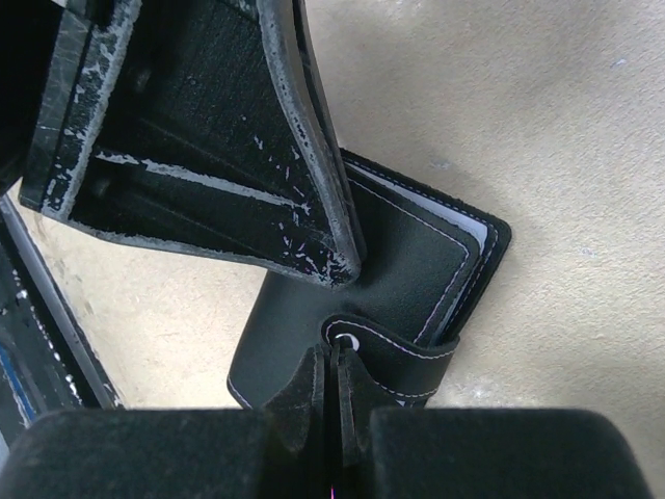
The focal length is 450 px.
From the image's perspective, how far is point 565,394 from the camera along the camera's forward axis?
14.5cm

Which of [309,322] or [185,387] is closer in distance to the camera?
[309,322]

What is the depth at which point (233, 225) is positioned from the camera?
0.119 meters

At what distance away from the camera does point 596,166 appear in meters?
0.134

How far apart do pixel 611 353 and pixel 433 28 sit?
0.121 m

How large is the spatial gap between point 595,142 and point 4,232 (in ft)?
1.212

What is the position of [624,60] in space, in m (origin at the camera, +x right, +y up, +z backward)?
(0.084, 0.054, -0.127)

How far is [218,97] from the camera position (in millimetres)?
96

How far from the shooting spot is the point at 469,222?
0.150 m

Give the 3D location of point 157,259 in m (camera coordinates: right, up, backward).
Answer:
(-0.093, -0.005, -0.242)

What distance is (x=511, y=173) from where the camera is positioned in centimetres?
14.6

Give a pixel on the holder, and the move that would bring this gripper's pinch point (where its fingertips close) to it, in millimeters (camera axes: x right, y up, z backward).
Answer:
(390, 271), offset (18, 31, 4)

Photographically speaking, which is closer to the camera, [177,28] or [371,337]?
[177,28]

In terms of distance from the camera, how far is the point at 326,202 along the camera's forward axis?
0.114m

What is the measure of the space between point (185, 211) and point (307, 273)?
1.48 inches

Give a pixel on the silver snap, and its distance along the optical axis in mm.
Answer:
(352, 340), 148 mm

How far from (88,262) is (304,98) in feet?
0.767

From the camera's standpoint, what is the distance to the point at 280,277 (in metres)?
0.168

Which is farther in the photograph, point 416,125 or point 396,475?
point 416,125
